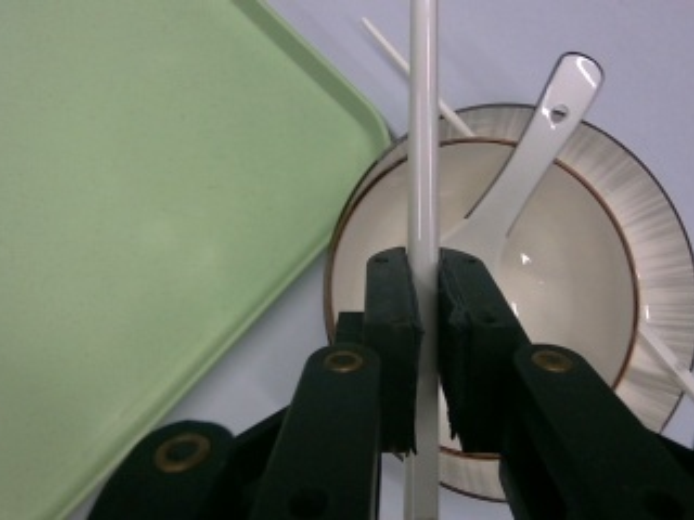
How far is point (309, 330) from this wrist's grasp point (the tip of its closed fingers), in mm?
127

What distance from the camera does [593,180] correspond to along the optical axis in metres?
0.232

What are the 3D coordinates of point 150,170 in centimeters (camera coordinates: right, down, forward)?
(-9.3, -4.3, 23.0)

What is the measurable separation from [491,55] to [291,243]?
151mm

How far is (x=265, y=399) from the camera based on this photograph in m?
0.225

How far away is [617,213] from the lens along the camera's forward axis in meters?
0.231

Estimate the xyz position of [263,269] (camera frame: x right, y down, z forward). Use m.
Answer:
(-0.039, 0.005, 0.229)

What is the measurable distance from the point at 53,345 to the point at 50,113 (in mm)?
108

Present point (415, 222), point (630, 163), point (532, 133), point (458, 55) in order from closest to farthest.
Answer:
point (415, 222) → point (532, 133) → point (630, 163) → point (458, 55)

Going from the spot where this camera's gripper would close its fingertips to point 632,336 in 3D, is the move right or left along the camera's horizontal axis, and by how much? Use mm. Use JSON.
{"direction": "right", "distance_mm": 88}

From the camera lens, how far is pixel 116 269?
224 mm

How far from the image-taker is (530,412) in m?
0.063

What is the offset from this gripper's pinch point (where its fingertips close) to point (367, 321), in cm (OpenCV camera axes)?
(-1.4, 0.4, -3.5)

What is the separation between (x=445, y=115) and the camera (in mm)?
215

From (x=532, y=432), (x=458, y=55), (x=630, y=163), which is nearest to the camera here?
(x=532, y=432)

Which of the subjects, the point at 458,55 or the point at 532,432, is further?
the point at 458,55

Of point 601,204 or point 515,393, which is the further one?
point 601,204

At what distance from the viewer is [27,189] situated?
0.226m

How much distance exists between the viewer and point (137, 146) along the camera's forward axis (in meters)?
0.231

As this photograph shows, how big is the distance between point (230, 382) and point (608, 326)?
166 mm

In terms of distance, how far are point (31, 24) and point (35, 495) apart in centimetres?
21.5

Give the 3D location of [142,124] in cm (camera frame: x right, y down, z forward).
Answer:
(-9.8, -6.5, 23.3)

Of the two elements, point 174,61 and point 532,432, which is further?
point 174,61

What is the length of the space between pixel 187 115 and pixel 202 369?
121 millimetres

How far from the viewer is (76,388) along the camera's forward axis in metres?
0.218

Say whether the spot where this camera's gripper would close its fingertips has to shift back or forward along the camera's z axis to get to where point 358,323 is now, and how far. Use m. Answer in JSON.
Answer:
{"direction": "back", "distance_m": 0.022}

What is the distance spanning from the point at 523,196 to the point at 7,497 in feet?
0.814
